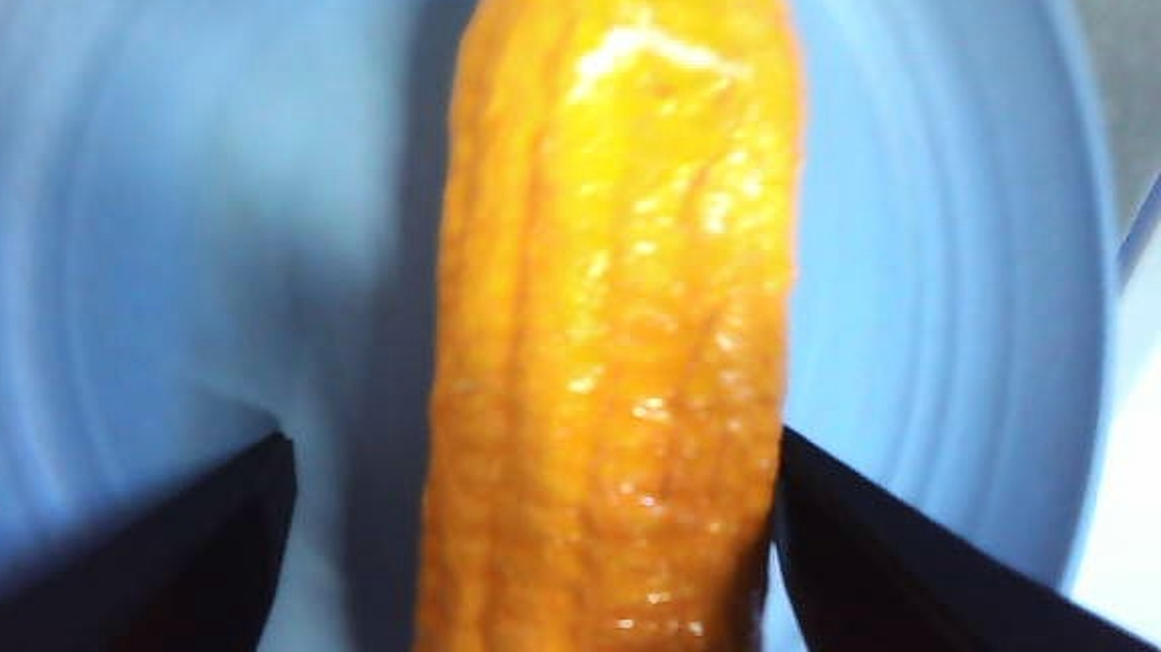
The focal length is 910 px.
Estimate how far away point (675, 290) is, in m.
0.106
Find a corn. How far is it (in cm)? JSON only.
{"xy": [608, 357], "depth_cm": 10.4}
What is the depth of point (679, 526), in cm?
10.5
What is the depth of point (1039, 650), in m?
0.071
